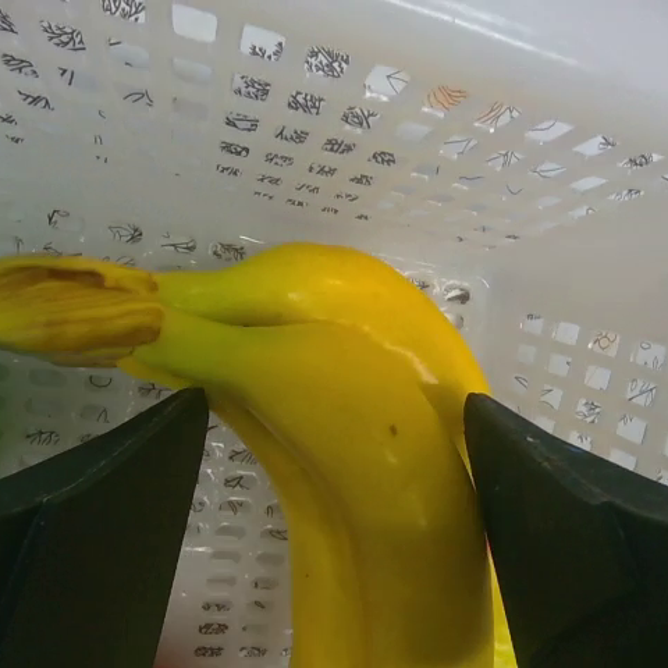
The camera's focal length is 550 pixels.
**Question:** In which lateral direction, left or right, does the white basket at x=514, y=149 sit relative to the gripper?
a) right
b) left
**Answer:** a

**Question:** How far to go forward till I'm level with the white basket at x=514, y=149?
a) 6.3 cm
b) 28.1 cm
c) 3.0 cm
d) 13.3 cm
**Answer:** c

